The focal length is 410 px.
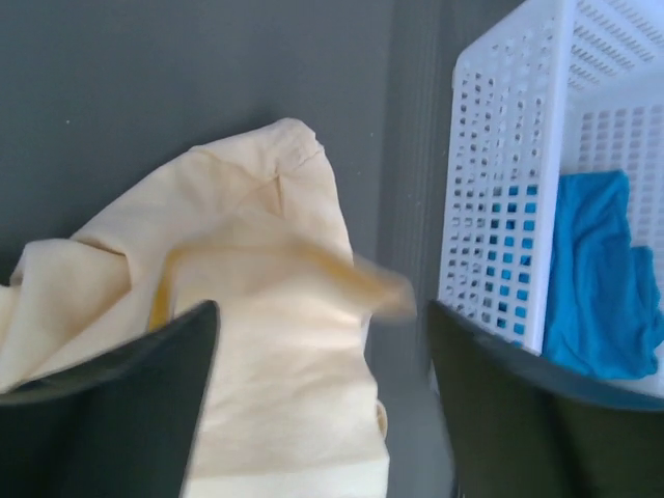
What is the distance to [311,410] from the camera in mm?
220

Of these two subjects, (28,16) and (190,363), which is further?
(28,16)

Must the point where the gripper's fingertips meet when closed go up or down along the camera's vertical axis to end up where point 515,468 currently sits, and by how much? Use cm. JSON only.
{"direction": "down", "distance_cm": 2.2}

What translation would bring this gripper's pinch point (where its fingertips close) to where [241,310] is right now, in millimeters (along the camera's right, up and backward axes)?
(-41, -9, -52)

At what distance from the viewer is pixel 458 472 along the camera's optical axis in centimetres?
11.0

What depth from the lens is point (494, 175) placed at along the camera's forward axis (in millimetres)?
268

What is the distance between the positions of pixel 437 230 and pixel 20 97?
271mm

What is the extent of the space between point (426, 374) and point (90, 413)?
0.31 meters

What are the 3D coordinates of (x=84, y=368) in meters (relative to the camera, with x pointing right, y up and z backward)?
(-0.051, -0.024, -0.083)

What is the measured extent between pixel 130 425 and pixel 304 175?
16.7 centimetres

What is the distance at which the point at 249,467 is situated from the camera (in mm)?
201

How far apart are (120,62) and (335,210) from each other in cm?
13.1

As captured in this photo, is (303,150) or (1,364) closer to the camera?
(1,364)

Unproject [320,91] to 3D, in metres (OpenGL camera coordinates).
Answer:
(-0.007, 0.099, -0.251)

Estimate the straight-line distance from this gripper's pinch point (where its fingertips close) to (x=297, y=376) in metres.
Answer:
0.09

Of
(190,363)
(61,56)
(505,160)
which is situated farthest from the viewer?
(505,160)

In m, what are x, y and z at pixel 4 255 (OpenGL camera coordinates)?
(-0.137, -0.001, -0.168)

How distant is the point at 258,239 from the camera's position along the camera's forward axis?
8.12 inches

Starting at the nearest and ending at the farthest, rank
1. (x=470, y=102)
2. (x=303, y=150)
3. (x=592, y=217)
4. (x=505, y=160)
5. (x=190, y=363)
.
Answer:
(x=190, y=363) → (x=303, y=150) → (x=505, y=160) → (x=470, y=102) → (x=592, y=217)

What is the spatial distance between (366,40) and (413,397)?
0.890 feet

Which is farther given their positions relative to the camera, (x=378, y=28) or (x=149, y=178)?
(x=378, y=28)

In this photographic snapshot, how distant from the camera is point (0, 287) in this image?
15.0cm

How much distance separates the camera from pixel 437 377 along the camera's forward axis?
130 mm

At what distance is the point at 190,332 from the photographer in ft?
0.37

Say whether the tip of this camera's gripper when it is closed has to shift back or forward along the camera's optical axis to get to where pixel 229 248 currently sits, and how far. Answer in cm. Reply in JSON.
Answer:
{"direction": "forward", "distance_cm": 4.8}

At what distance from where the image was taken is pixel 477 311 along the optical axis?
283mm

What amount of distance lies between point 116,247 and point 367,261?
0.16 meters
